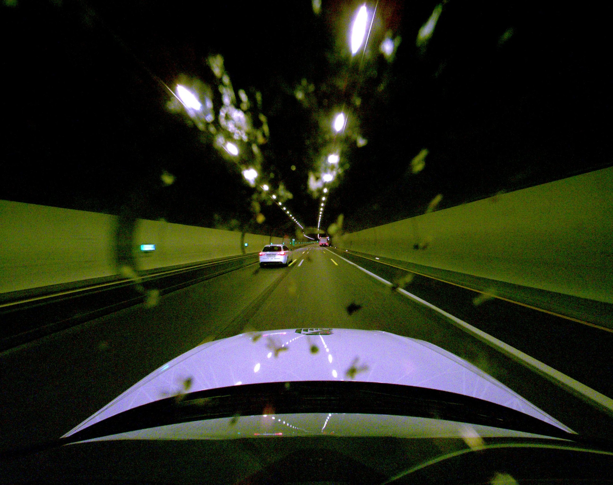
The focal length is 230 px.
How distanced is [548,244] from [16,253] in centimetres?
1686

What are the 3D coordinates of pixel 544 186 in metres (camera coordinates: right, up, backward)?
(6.62, 1.52, -6.49)

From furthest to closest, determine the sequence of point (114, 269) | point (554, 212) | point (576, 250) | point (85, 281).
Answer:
point (114, 269)
point (85, 281)
point (554, 212)
point (576, 250)

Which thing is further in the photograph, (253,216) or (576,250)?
(253,216)

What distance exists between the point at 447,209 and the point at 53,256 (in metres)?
16.9

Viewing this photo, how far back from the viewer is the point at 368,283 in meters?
8.32

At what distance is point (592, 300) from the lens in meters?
5.18

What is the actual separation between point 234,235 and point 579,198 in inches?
1113

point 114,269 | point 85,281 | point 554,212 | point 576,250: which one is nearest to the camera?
point 576,250

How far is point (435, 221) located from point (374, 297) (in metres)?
8.37

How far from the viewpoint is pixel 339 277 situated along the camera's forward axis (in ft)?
32.0

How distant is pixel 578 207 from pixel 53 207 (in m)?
16.8

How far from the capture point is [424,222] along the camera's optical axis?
13747mm

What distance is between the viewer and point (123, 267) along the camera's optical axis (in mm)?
11997

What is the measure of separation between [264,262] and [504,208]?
1097cm

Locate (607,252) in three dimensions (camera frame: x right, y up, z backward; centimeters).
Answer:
(675, -25, -522)

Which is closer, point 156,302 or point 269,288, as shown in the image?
point 156,302

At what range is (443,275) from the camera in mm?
9501

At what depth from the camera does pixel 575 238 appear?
5.87 m

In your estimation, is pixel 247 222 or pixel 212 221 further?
pixel 247 222

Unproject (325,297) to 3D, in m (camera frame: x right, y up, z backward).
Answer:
(0.40, -1.53, -6.33)

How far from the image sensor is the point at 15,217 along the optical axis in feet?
25.4

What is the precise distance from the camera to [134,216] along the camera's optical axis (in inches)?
497
